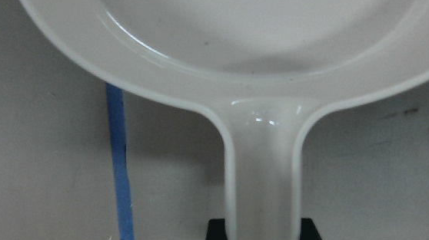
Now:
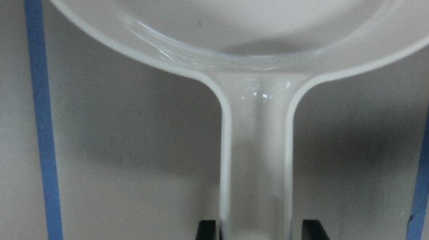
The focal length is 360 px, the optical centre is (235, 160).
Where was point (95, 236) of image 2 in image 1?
out of view
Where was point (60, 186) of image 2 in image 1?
out of view
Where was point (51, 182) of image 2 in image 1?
out of view
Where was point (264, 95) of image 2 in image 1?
moved
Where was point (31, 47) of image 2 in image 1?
out of view
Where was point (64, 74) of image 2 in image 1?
out of view
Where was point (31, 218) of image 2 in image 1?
out of view
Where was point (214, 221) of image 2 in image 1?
on the gripper
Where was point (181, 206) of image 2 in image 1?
out of view
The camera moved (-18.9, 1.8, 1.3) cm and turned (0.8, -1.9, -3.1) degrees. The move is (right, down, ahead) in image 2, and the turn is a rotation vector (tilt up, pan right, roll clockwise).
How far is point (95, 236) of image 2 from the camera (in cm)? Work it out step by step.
Match in image 1: out of view, so can't triangulate
Depth ≈ 23.4 cm
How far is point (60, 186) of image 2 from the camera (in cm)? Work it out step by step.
Match in image 1: out of view, so can't triangulate
Depth ≈ 22.6 cm
